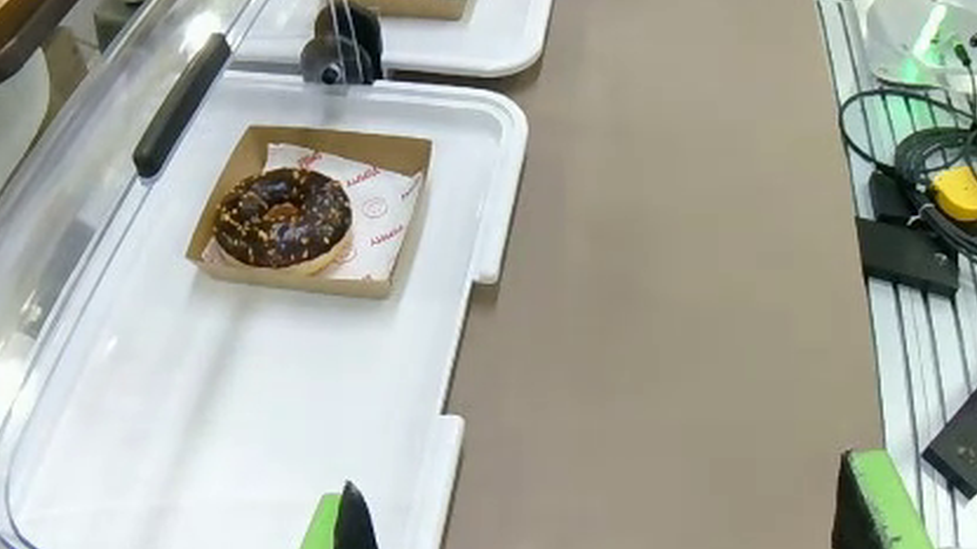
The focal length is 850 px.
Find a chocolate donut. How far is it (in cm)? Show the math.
Location: (283, 219)
Endpoints: (217, 215), (351, 221)
Apparent span = √((351 − 217)² + (221 − 215)²) = 134 px
Physical span ≈ 9.1 cm
Distance = focal length × physical span / apparent span = 850 × 9.1 / 134 = 57.7 cm
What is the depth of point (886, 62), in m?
0.958
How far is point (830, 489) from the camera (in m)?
0.464
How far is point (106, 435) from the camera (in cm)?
47.1
